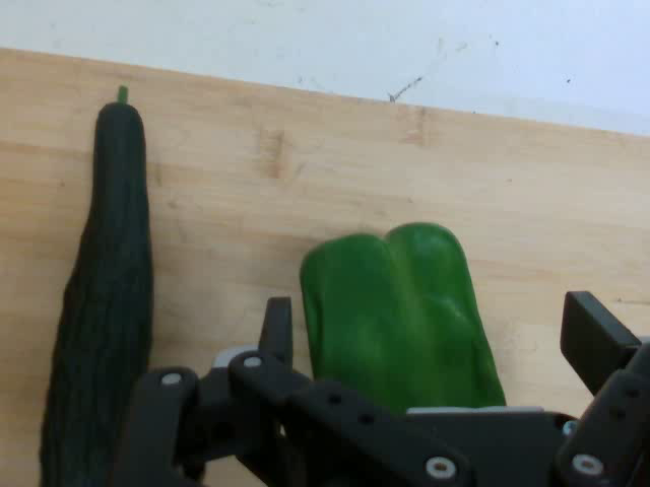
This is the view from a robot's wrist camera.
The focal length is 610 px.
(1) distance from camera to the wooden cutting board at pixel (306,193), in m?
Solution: 0.273 m
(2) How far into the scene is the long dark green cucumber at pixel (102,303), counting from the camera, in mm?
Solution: 231 mm
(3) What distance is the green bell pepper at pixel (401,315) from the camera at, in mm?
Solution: 206 mm
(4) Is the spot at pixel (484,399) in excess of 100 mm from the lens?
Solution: yes
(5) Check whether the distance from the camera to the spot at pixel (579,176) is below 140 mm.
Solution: no
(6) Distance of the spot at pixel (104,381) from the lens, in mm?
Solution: 222 mm
